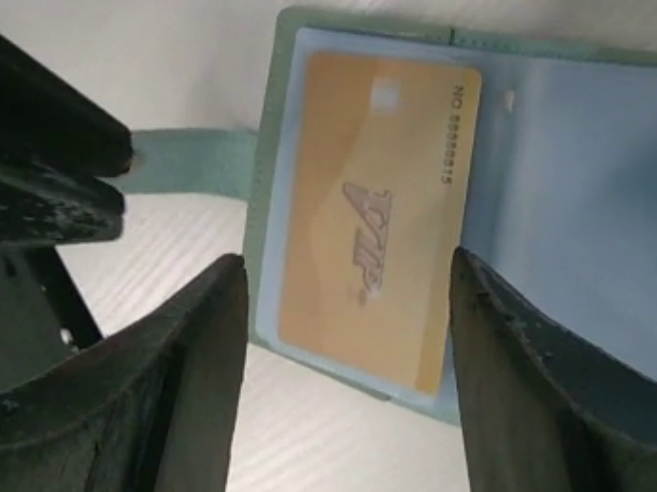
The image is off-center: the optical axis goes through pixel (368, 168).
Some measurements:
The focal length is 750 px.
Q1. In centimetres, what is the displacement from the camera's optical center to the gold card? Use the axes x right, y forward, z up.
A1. (0.5, 20.2, 1.2)

